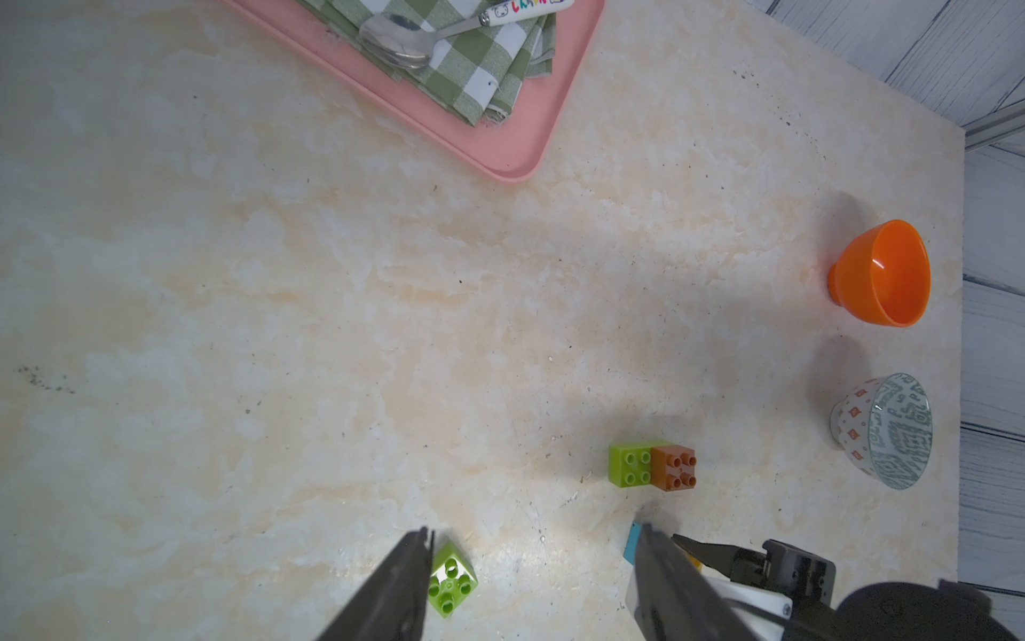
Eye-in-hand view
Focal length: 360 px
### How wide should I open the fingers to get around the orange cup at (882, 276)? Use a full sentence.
The width across the orange cup at (882, 276) works out to 10.8 centimetres.

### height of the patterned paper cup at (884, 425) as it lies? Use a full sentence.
The patterned paper cup at (884, 425) stands 5.4 centimetres high.

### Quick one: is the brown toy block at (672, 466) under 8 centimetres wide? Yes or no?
Yes.

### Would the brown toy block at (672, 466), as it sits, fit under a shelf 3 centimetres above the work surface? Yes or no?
No.

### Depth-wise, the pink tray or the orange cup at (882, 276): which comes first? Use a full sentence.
In the depth comparison of the pink tray and the orange cup at (882, 276), the closer one is the pink tray.

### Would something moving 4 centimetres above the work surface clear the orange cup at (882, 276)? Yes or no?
No.

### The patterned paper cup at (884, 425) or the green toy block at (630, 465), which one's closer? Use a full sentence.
Of the green toy block at (630, 465) and the patterned paper cup at (884, 425), the one in front from the camera's view is the green toy block.

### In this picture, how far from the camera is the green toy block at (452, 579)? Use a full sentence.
The camera's distance to the green toy block at (452, 579) comes out to 26.3 centimetres.

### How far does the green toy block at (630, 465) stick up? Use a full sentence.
The green toy block at (630, 465) rises 2.2 centimetres from the work surface.

